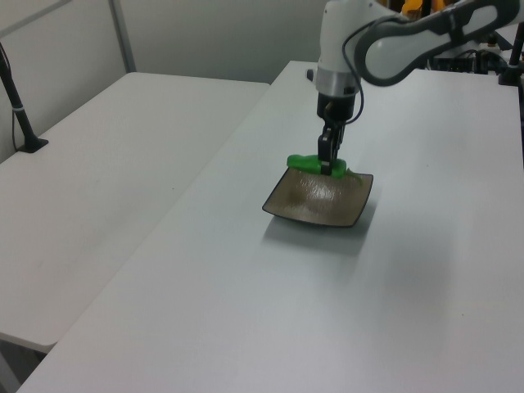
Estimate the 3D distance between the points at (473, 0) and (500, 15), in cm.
4.8
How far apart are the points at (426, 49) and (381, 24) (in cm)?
9.8
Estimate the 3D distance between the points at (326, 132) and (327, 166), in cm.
8.4
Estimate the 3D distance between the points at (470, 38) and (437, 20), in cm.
6.1
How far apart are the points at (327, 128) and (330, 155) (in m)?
0.057
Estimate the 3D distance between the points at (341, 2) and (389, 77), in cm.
16.9
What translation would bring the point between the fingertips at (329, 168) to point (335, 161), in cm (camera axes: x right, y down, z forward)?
1.4, -1.5, 1.1
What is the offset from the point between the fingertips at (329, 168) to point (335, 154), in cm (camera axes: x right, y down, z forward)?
1.3, -3.1, 0.3
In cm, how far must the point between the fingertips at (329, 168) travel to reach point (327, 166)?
4.1
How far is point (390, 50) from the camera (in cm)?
81.7
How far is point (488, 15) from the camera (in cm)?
77.9
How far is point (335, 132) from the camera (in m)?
1.021
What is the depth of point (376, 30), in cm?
82.7
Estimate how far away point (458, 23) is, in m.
0.789
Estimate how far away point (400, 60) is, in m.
0.822
